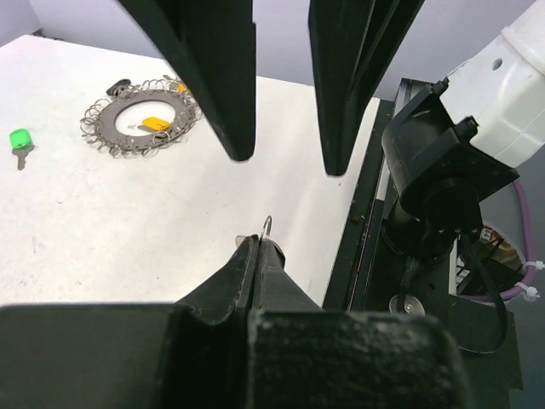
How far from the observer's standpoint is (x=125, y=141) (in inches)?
17.27

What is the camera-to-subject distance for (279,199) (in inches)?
14.83

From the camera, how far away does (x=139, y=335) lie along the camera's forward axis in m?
0.03

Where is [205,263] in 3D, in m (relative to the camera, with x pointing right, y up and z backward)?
(-0.063, -0.054, -0.327)

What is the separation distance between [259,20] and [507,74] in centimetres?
43.7

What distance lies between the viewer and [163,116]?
479 mm

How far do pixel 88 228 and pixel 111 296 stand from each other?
91 mm

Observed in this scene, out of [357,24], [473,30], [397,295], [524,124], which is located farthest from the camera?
[473,30]

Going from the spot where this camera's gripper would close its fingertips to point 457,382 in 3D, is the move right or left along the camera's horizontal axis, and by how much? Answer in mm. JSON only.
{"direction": "right", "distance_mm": 22}

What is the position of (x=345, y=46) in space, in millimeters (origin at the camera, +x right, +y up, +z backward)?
(20, 43, -89)

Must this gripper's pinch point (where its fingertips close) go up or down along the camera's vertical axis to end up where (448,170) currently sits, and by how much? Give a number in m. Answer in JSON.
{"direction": "up", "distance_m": 0.042}

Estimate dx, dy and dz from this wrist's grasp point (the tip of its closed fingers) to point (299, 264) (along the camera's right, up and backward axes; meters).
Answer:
(0.033, -0.037, -0.176)

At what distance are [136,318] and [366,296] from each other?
0.29m

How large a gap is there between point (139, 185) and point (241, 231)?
0.466 feet

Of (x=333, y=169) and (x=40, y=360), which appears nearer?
(x=40, y=360)

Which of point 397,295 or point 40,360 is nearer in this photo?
point 40,360

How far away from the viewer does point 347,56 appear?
0.09 metres

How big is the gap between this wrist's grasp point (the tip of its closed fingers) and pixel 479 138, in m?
0.15

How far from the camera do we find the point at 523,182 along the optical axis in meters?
0.40

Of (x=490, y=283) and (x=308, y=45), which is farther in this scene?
(x=308, y=45)

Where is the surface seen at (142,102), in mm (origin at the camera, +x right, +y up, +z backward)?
(-193, 159, -502)

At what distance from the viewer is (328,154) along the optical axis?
123mm

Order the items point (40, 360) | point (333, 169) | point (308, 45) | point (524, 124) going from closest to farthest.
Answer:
point (40, 360)
point (333, 169)
point (524, 124)
point (308, 45)

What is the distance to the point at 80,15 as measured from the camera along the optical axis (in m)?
0.65

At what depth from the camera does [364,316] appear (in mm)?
33

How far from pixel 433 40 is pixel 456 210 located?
1.153 feet

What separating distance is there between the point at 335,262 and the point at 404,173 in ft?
0.41
